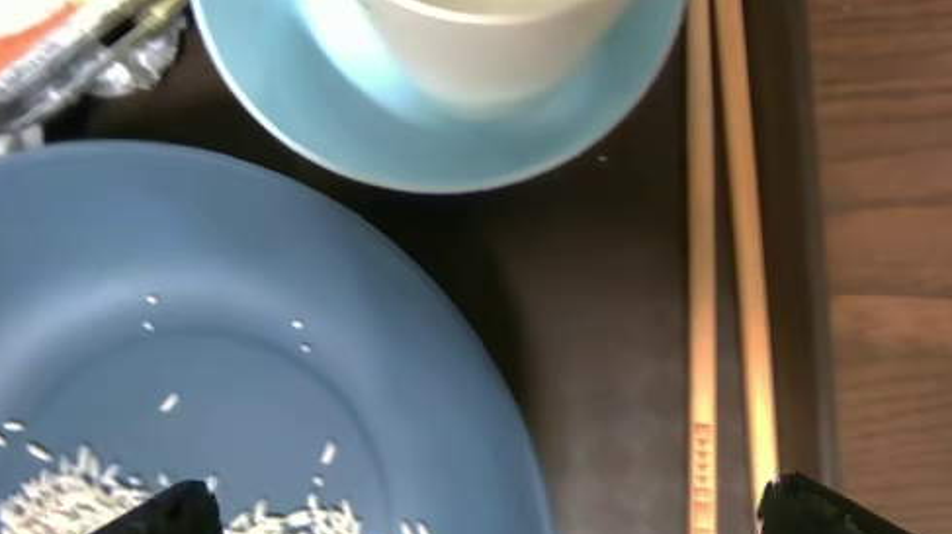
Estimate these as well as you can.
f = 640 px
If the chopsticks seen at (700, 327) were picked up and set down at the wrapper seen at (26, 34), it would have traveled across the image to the left.
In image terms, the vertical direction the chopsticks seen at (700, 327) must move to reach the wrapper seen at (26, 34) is up.
